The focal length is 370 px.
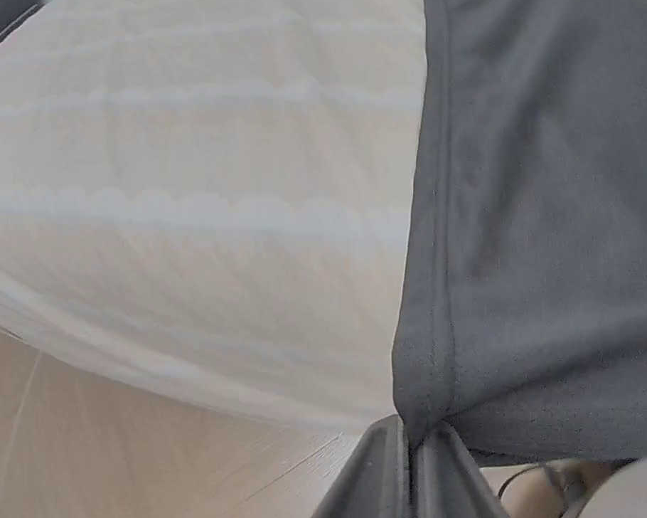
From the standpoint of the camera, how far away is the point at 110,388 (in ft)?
1.96

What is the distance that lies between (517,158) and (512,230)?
3.8 centimetres

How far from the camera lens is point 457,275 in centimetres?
12.2

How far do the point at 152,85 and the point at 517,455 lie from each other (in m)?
0.27

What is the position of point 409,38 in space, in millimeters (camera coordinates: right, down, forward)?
(49, -138, 204)

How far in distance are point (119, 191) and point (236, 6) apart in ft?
0.61

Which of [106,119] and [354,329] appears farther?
[106,119]

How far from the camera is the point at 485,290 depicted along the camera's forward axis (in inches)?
4.68

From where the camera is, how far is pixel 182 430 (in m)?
0.54

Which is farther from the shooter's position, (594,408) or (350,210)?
(350,210)

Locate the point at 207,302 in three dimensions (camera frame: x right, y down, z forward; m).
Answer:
(-0.056, 0.021, 0.180)

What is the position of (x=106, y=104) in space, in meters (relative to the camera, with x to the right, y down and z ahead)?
(-0.141, -0.094, 0.213)

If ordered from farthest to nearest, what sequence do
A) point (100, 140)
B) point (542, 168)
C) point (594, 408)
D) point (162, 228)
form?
point (100, 140), point (162, 228), point (542, 168), point (594, 408)

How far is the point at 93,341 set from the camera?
10.35 inches

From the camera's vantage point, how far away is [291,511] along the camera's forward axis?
0.45 m

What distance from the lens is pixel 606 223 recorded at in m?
0.12

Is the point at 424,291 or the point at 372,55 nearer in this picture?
the point at 424,291

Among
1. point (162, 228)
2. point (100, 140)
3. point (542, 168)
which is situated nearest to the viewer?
point (542, 168)

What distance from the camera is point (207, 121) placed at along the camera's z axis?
0.19 metres

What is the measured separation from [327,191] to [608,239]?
118mm

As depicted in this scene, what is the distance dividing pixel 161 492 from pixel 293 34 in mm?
611

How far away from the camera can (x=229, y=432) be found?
523 mm

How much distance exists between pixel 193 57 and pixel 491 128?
0.20m
